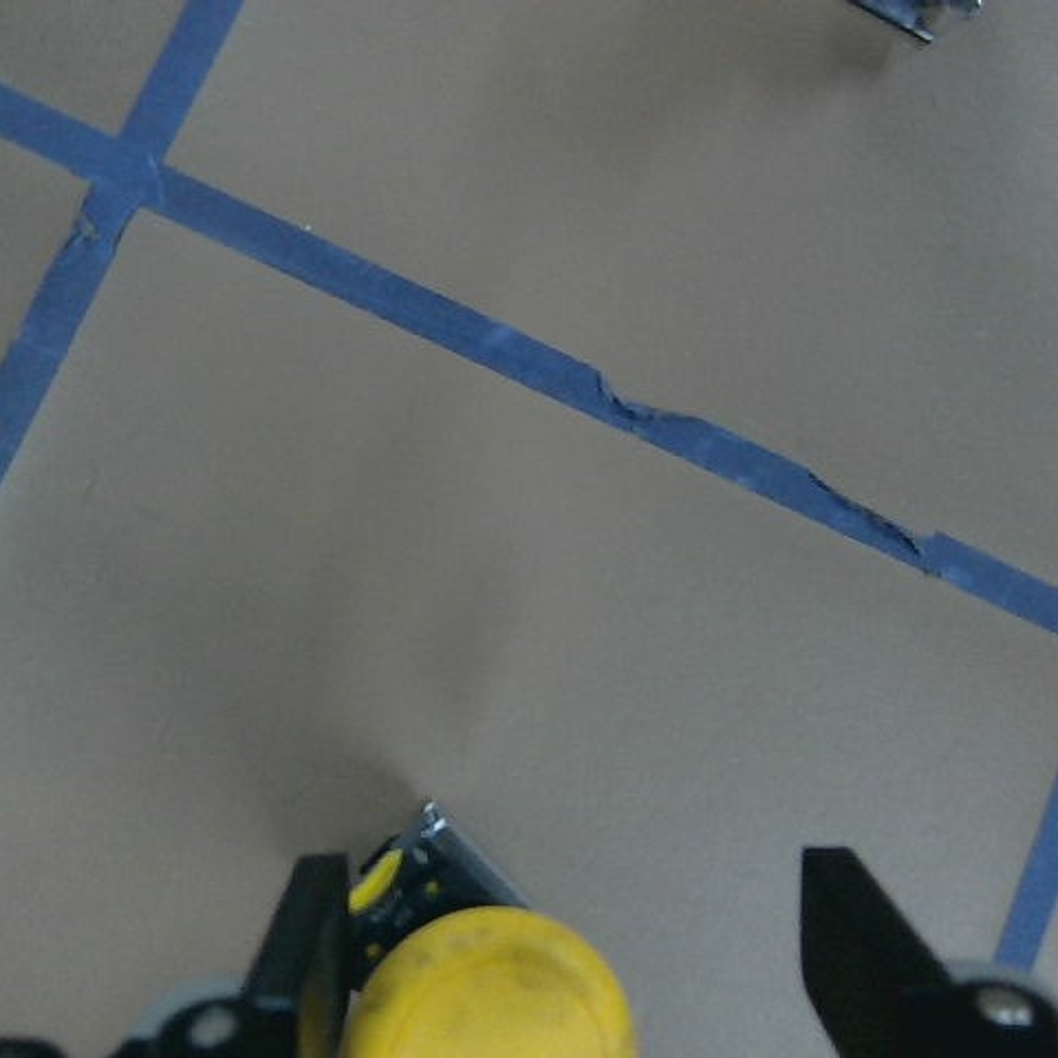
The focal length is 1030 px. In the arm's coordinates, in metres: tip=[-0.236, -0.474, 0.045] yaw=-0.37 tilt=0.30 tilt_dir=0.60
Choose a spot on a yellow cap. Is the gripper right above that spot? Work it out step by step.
Yellow cap: pixel (488, 981)
Spot straight below the gripper: (515, 845)
Gap right in the picture ≈ -0.015 m
Gap up in the picture ≈ -0.007 m
Picture right, in the arm's axes = (cos(yaw), sin(yaw)) = (cos(-0.37), sin(-0.37)) = (0.932, -0.362)
Picture up, in the arm's axes = (-sin(yaw), cos(yaw)) = (0.362, 0.932)
Move = gap right × picture right + gap up × picture up = -0.015 × (0.932, -0.362) + (-0.007) × (0.362, 0.932) = (-0.017, -0.001) m
New position = tip + move = (-0.236, -0.474) + (-0.017, -0.001) = (-0.253, -0.475) m
Distance to move = √((-0.017)² + (-0.001)²) = 0.017 m
Lined up (within 0.02 m)? 0.017 < 0.02, so yes
